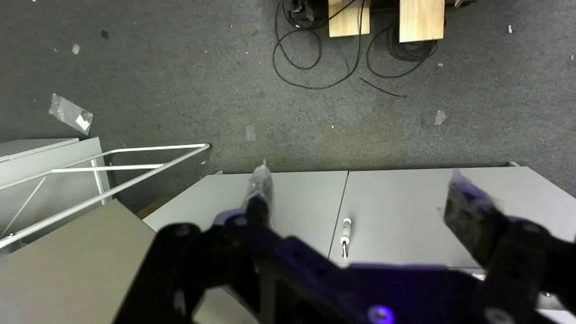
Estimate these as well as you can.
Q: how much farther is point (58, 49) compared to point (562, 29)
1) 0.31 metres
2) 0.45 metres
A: 2)
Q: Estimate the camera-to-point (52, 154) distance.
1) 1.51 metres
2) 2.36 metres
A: 1)
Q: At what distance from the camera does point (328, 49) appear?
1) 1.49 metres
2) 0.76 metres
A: 1)
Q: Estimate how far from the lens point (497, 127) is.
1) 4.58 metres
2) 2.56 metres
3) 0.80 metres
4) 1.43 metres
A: 4)
